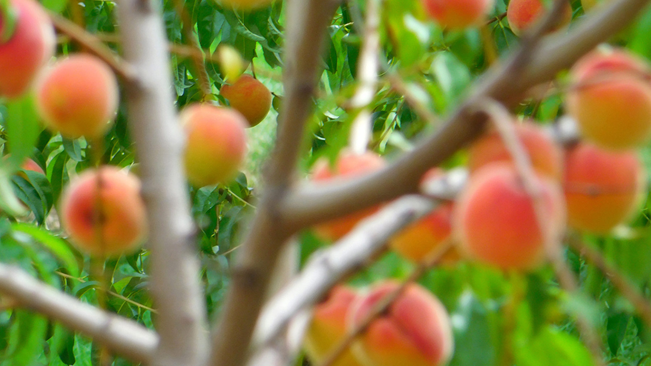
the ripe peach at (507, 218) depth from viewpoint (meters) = 0.770
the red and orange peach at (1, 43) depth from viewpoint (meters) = 0.922
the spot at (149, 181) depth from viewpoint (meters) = 0.924
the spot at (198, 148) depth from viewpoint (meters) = 1.045
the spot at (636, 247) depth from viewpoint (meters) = 1.033
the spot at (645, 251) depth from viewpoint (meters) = 1.031
